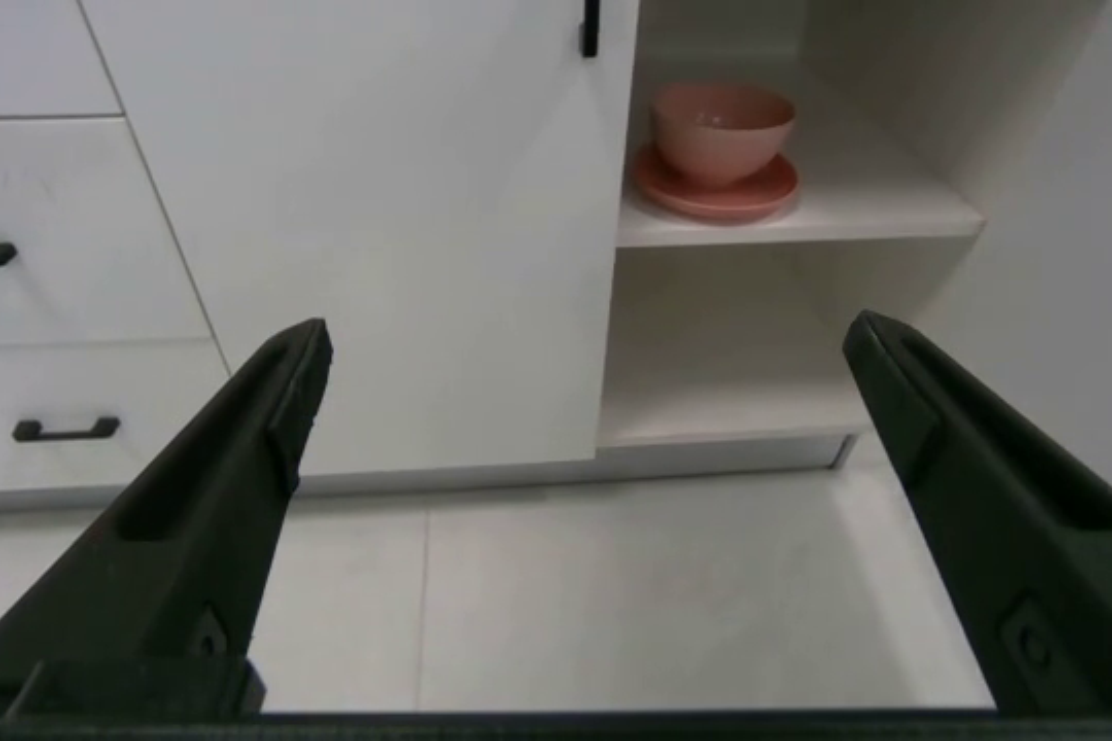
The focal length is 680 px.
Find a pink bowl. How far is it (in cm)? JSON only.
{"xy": [709, 143], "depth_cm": 64.9}
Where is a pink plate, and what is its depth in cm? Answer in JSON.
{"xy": [756, 196], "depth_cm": 67.3}
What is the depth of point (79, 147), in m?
0.532
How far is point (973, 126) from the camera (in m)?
0.676
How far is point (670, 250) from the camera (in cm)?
106.8
